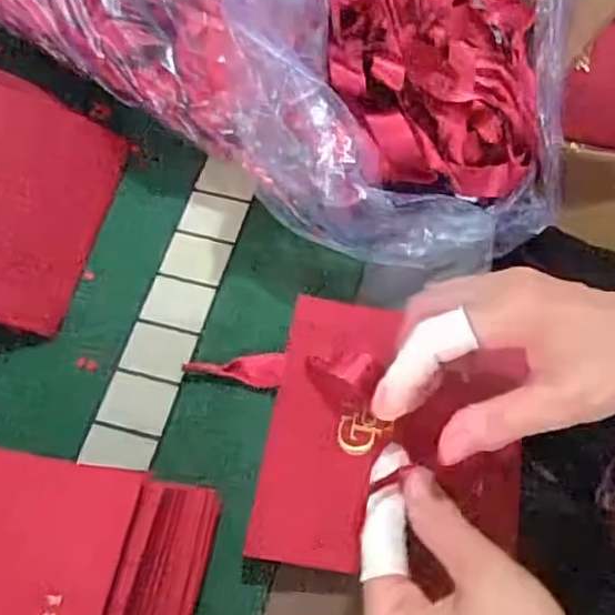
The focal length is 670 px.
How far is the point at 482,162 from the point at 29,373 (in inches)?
11.88

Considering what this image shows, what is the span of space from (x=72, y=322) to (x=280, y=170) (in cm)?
15.6

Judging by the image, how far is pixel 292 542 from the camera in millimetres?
360

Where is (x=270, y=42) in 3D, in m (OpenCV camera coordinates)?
(-0.019, -0.139, 0.341)

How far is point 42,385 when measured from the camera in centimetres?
41.6

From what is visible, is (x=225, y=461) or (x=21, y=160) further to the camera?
(x=21, y=160)

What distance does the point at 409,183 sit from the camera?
0.409 metres

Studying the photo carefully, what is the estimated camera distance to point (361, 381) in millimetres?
363

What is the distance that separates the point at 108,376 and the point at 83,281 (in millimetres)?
63

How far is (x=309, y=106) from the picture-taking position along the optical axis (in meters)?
0.355

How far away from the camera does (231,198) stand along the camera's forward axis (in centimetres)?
44.8

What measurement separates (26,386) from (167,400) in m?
0.081

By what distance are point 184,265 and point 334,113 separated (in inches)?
5.73

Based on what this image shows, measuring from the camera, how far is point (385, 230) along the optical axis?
0.404 metres

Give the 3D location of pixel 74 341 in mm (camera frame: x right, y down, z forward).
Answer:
(-135, 17, 423)

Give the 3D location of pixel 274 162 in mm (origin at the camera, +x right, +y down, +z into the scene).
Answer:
(-18, -85, 387)

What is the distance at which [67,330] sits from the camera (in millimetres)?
426

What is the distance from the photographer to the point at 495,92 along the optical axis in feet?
1.378

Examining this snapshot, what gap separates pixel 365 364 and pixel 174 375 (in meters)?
0.118
